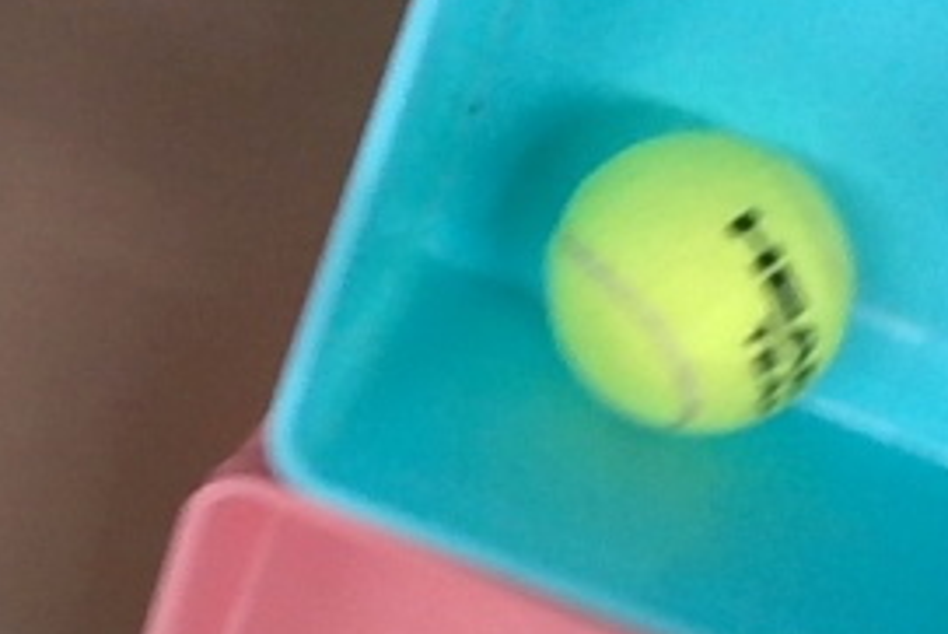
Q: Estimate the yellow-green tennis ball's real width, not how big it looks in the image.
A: 0.069 m
